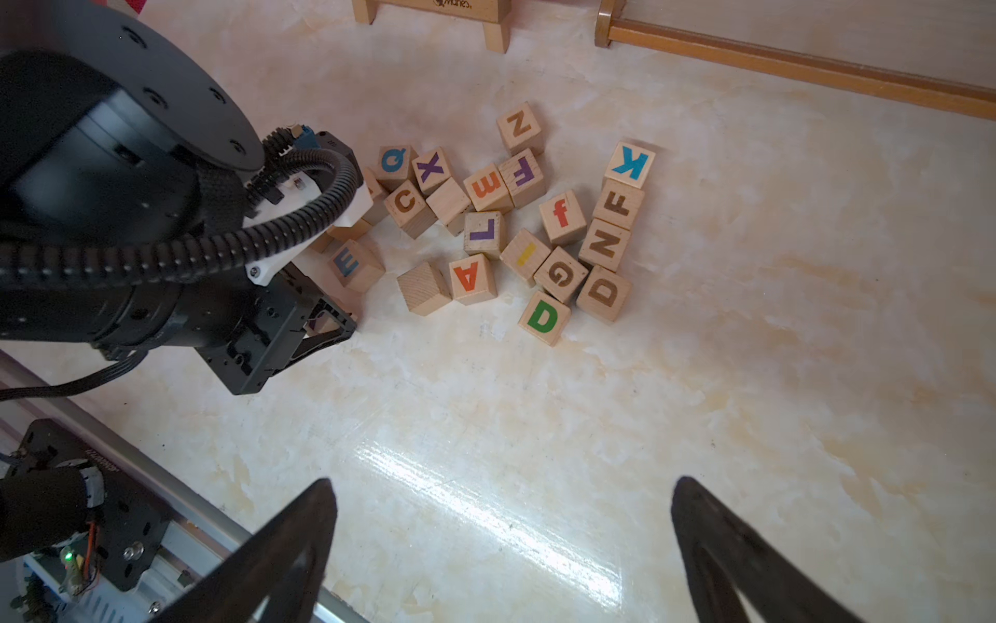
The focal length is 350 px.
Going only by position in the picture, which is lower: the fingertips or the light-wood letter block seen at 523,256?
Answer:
the fingertips
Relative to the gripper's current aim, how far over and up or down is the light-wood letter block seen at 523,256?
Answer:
right by 1.8 cm and up by 0.0 cm
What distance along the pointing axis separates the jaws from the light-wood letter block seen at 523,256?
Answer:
about 19.1 cm
